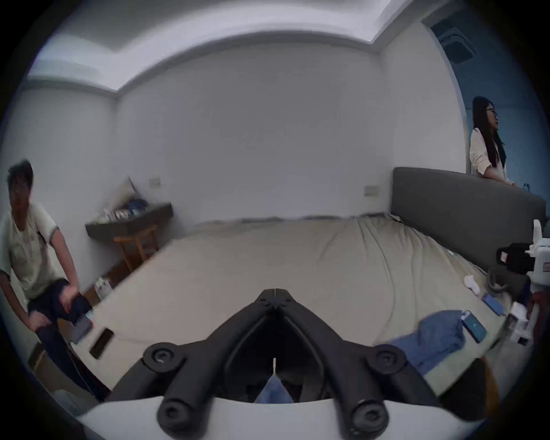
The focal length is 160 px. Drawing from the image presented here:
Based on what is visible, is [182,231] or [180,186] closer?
[180,186]

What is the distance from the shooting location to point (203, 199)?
1440 mm

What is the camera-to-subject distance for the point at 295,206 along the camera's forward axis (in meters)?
1.451

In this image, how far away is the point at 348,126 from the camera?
1212 millimetres

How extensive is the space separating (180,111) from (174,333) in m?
1.751

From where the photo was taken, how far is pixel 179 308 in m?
0.483

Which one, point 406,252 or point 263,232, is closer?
point 406,252

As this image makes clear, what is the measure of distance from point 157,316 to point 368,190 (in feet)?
5.781

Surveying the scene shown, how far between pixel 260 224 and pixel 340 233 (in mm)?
652

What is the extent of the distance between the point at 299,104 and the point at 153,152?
1.507 metres

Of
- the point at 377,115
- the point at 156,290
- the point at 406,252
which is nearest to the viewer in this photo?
the point at 156,290

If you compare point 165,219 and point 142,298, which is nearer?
point 142,298

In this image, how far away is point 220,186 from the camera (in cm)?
140.5

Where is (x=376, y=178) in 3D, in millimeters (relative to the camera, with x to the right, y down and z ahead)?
(976, -407, 1348)

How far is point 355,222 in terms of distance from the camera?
1292mm

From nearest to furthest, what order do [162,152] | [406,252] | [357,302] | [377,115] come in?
[357,302], [406,252], [377,115], [162,152]

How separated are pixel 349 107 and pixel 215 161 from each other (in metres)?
1.328

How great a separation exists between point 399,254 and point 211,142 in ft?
5.423

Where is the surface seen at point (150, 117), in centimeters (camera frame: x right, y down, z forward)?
(-133.3, -110.3, 117.2)

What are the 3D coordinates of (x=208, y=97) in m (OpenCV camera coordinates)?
(-0.616, -1.148, 1.148)

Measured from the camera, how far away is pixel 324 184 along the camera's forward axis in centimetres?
138.4

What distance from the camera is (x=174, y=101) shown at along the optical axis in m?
1.140

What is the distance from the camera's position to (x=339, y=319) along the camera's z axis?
0.436 m
